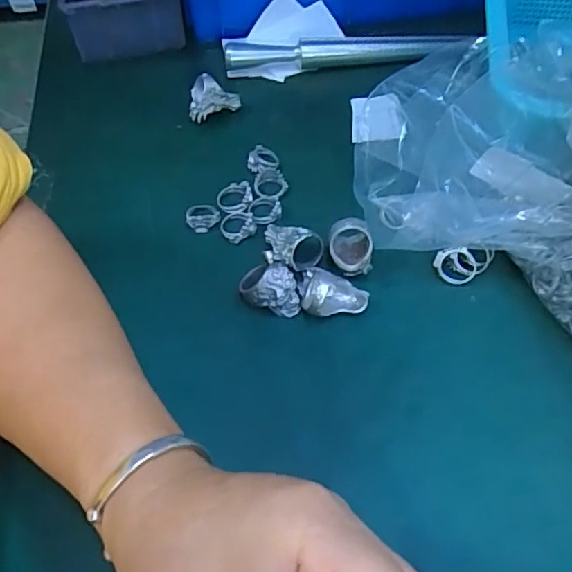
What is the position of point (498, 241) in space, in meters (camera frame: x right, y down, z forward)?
(0.116, -0.024, 0.306)

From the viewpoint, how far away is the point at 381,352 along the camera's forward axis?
306mm

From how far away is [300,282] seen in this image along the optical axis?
0.321 meters

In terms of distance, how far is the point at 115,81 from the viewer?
0.460 metres

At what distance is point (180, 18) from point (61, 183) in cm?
18.0

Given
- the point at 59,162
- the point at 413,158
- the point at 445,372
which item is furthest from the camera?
the point at 59,162

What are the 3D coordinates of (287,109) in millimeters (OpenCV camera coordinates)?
(1, -138, 433)

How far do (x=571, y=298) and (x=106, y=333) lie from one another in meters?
0.233

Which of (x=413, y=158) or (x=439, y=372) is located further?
(x=413, y=158)

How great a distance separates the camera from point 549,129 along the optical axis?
1.023 ft

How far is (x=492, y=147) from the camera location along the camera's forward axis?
12.41 inches

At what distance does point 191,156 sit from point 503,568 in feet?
1.025

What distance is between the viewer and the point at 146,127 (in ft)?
1.374

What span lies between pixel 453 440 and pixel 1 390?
0.209 meters

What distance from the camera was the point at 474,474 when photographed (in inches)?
10.36

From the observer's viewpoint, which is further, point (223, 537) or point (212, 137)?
point (212, 137)

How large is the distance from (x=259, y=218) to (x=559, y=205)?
0.173m

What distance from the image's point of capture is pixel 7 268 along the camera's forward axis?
24.7 cm

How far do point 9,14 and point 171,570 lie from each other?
96.21 inches

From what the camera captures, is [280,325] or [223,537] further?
[280,325]

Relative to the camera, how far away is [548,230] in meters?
0.297

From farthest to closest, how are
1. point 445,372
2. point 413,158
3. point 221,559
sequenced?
point 413,158 > point 445,372 > point 221,559

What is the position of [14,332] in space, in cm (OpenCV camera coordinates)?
(-11.4, 1.9, 22.9)
